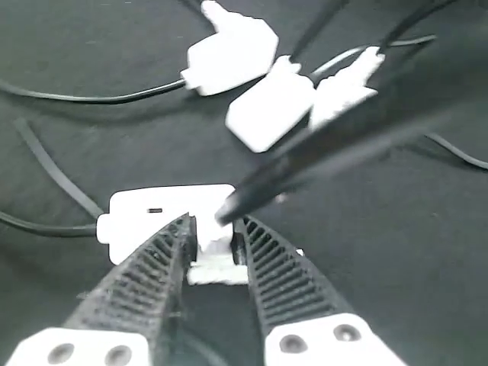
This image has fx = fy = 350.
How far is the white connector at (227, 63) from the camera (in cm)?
22.3
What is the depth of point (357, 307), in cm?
17.8
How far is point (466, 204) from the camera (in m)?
0.211
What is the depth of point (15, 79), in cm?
20.0
